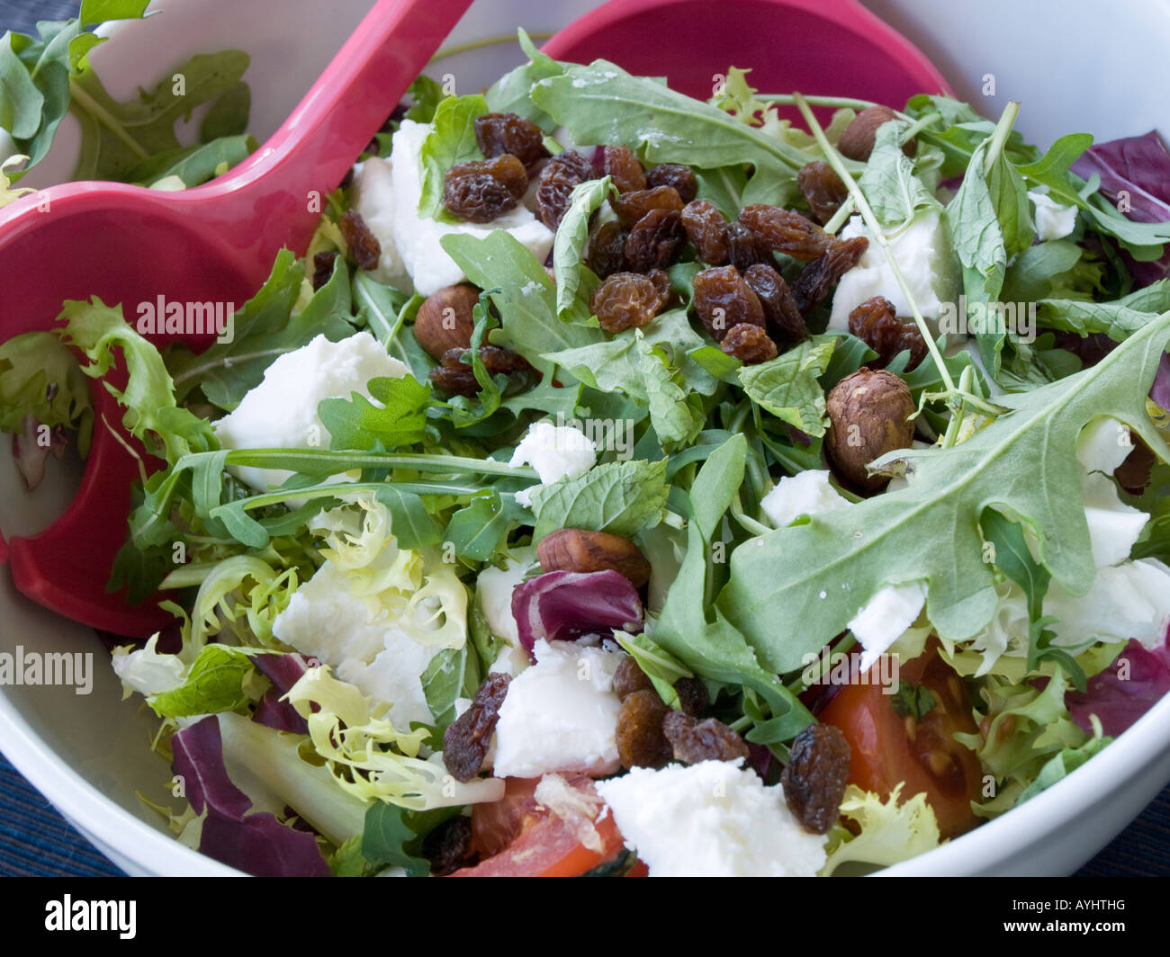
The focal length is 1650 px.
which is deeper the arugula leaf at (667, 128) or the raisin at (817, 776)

The arugula leaf

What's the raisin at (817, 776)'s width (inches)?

0.4 inches

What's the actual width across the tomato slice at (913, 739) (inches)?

1.0 inches

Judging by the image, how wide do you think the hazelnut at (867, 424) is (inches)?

0.5 inches

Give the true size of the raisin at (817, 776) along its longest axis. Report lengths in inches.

0.6 inches

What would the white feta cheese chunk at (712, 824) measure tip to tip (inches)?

1.2 inches

